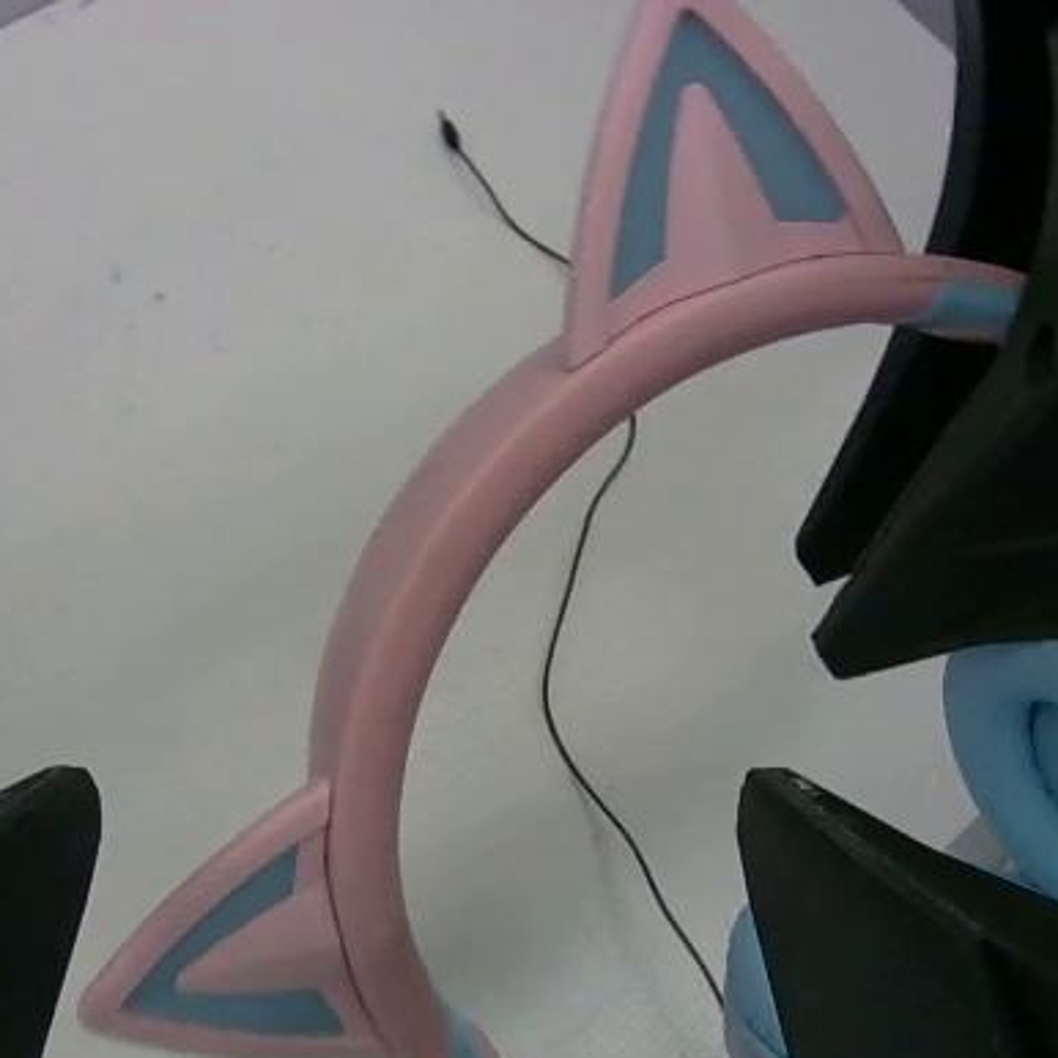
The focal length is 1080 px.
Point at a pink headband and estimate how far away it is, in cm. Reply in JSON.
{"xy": [738, 234], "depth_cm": 14.1}
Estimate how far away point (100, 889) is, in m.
0.482
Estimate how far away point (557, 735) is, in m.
0.526
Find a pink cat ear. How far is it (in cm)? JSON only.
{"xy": [239, 974], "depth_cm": 15.5}
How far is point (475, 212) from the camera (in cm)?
61.0
